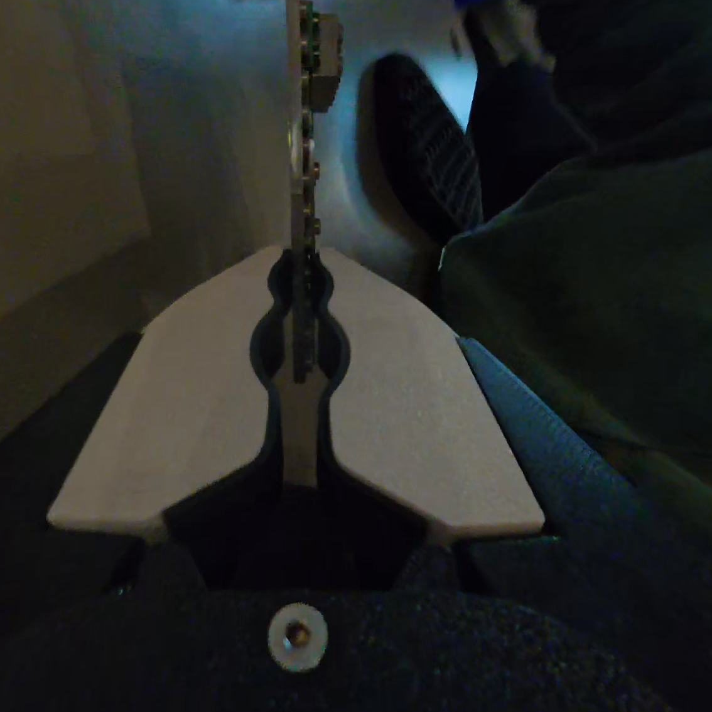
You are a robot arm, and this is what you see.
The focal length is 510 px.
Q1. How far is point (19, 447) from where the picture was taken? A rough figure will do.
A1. 7 cm

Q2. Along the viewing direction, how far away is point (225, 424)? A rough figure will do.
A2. 8 cm

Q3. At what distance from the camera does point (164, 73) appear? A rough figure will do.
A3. 16 cm

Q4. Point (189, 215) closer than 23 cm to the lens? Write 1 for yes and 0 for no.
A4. 1

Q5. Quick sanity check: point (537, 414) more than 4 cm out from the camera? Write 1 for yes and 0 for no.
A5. 1

